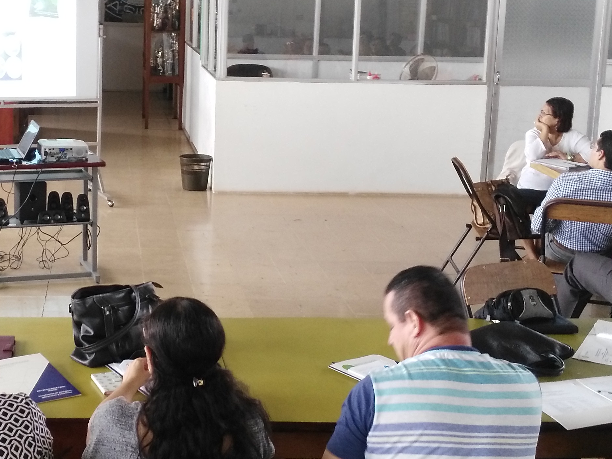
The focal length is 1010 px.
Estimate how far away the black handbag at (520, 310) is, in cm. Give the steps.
Edges: (481, 307), (578, 331)
Actual span ≈ 32.1 cm
Apparent span = √((578 − 481)² + (331 − 307)²) = 100 px
Distance from the camera = focal length × actual span ÷ apparent span = 1010 × 32.1 ÷ 100 = 324.2 cm
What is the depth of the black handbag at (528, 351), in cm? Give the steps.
Edges: (471, 330), (563, 368)
Actual span ≈ 28.1 cm
Apparent span = √((563 − 471)² + (368 − 330)²) = 100 px
Distance from the camera = focal length × actual span ÷ apparent span = 1010 × 28.1 ÷ 100 = 283.8 cm
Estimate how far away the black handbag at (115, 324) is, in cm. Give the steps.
Edges: (70, 301), (160, 301)
Actual span ≈ 25.8 cm
Apparent span = 160 − 70 = 90 px
Distance from the camera = focal length × actual span ÷ apparent span = 1010 × 25.8 ÷ 90 = 289.5 cm
